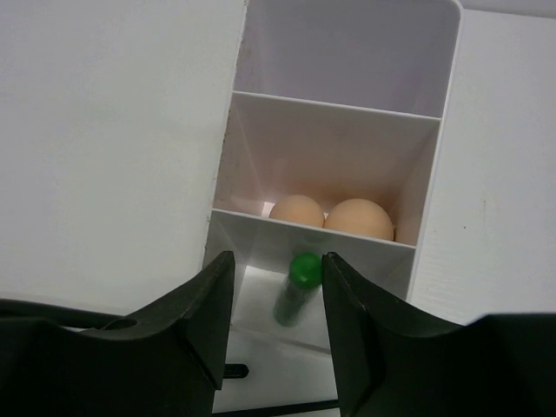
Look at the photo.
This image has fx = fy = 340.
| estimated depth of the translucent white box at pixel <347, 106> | 14.9 cm. |
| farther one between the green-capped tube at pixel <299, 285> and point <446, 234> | Point <446, 234>. |
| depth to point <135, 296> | 23.4 cm. |
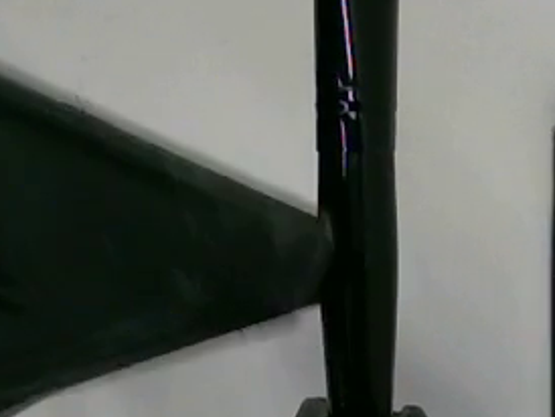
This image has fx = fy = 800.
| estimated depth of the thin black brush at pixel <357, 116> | 11.2 cm. |
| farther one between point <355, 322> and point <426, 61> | Point <426, 61>. |
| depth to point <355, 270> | 11.4 cm. |
